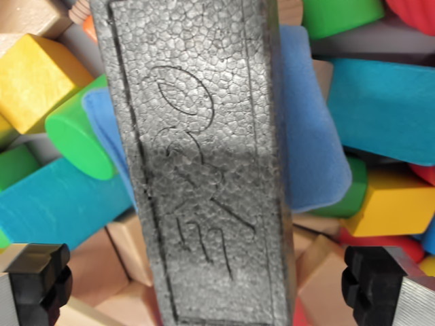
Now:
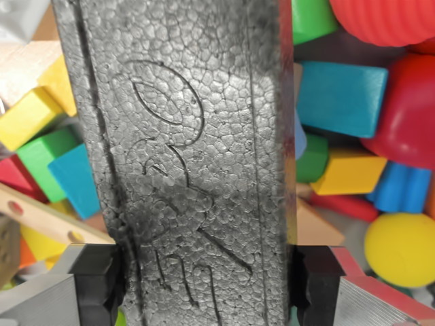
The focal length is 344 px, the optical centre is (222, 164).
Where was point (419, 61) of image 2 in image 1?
out of view
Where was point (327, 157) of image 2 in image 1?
[366, 188]
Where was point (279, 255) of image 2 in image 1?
moved
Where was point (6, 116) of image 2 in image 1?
out of view
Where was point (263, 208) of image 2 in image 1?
moved
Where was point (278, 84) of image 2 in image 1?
moved
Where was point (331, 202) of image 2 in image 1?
[365, 241]
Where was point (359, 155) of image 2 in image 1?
[407, 185]
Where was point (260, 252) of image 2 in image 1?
moved
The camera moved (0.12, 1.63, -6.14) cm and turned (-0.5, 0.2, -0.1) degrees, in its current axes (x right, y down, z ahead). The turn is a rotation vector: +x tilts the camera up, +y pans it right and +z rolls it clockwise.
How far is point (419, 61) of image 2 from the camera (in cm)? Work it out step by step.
Match in image 1: out of view, so can't triangulate
Estimated depth ≈ 21.9 cm
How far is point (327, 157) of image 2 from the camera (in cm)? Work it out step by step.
Match in image 1: (366, 188)
Lens distortion: small
With the camera's turn undone = (366, 188) rotated by (0.5, -0.2, 0.1) degrees = (364, 185)
Disparity in x = 364 - 327 = 37 px
Pixels from centre = 364 - 222 = 142 px
Depth = (focal length · move right - pixels from centre · move ahead) / disparity = (344 · 0.12 - 142 · (-6.14)) / 37 = (41.28 - (-871.88)) / 37 = 913.16 / 37 = 24.7 cm
